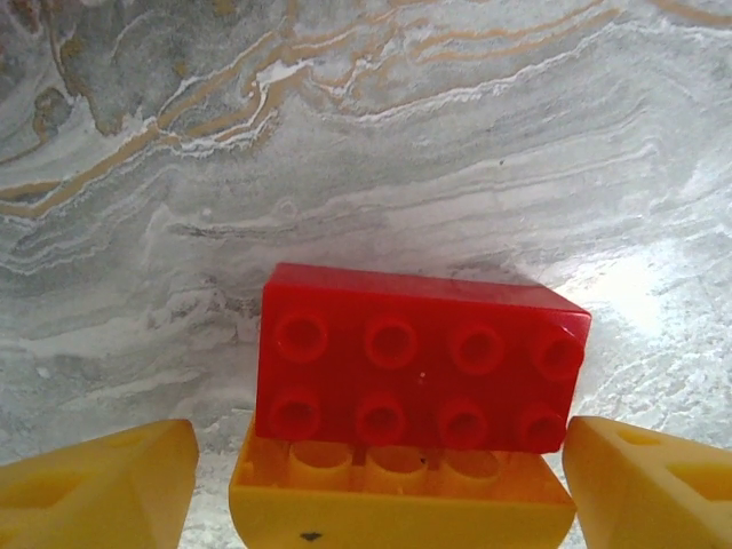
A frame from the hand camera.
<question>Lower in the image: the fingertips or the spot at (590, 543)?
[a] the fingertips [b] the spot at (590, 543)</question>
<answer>b</answer>
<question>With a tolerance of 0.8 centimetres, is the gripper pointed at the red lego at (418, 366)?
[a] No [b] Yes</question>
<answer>a</answer>
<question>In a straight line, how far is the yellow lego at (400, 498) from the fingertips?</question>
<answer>1.5 centimetres.</answer>
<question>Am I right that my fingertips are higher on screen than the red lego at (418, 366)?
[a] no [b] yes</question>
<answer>a</answer>
